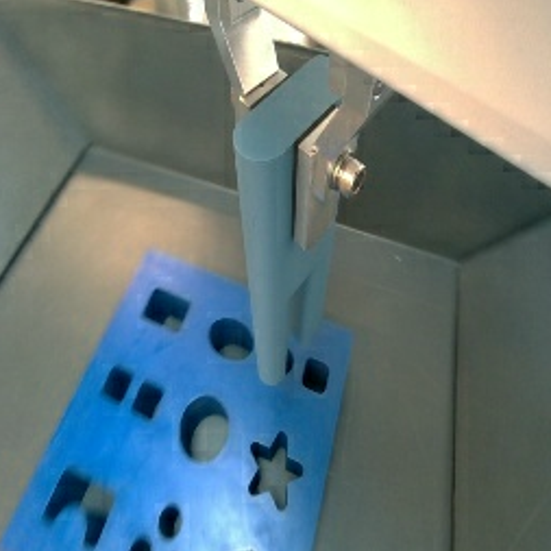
Q1. in the picture how much farther away the point at (72, 240) is than the point at (310, 310)
A1. 9.0 in

Q2. Please tell me the depth of the point at (184, 96) as seen from the camera.
A2. 16.0 in

Q3. From where this photo was taken, how far away is the point at (40, 286)?
A3. 16.0 in

Q4. Give me the range from the camera to the point at (55, 207).
A4. 18.0 in

